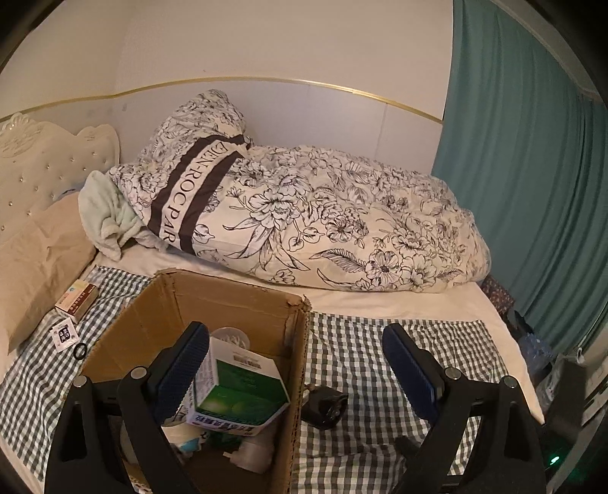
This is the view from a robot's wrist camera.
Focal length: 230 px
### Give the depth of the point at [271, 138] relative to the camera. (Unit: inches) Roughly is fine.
43

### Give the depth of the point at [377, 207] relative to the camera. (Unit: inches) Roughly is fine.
26

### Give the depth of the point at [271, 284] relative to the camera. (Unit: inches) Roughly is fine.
22

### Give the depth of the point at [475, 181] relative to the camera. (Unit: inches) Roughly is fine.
42

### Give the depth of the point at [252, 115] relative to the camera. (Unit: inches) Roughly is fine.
41

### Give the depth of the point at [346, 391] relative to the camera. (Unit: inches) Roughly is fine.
13

